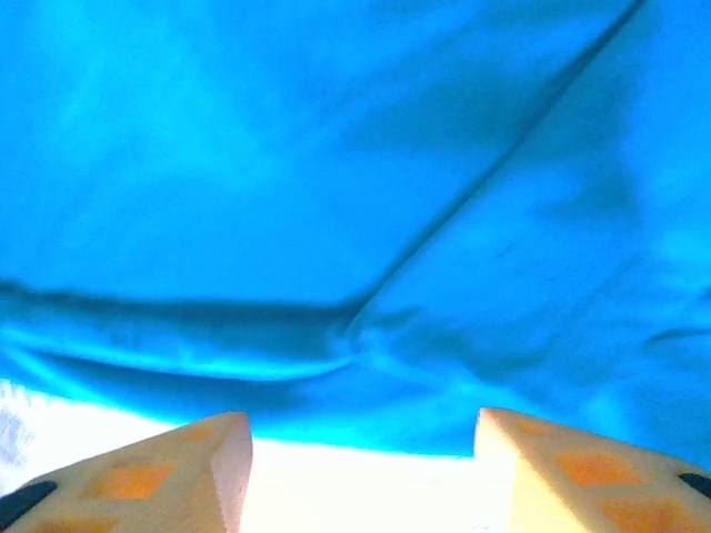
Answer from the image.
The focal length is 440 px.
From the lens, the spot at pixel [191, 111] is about 19 cm away.
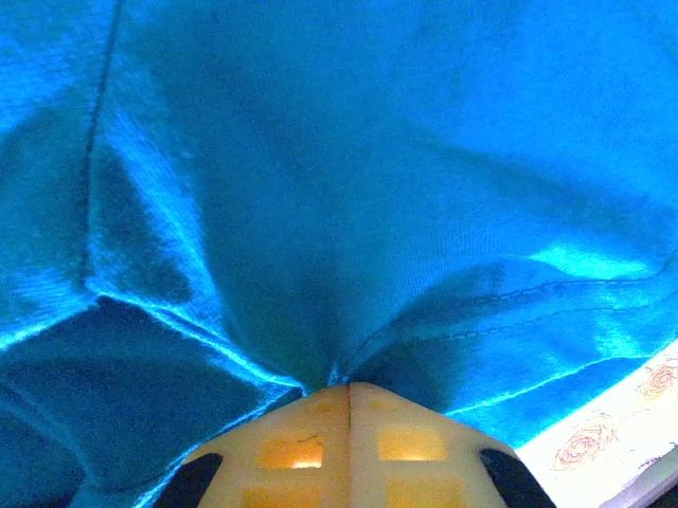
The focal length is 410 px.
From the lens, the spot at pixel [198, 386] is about 8 cm away.
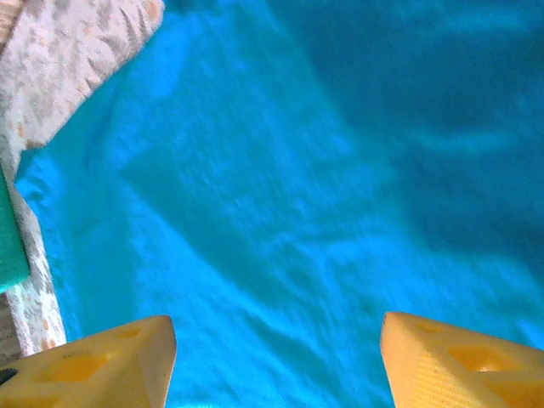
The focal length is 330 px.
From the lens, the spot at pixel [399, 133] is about 16 cm away.
